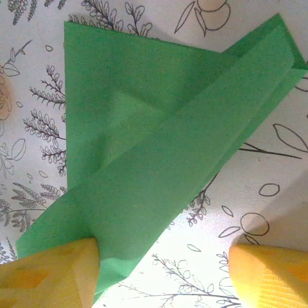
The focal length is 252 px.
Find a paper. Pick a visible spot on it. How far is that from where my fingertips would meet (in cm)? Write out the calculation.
Where the fingertips would meet: pixel (169, 249), depth ~ 9.3 cm
Paper: pixel (152, 148), depth ~ 8.0 cm
Forward = object depth - fingertip depth = 8.0 - 9.3 = -1.3 cm
Right of the fingertips ~ -0.6 cm
Down from the fingertips ~ -3.7 cm
Total distance = sqrt(forward**2 + right**2 + down**2) = sqrt((-1.3)**2 + (-0.6)**2 + (-3.7)**2) = 4.0 cm
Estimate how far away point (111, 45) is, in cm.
8.4
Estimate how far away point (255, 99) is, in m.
0.07
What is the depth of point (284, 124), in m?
0.07
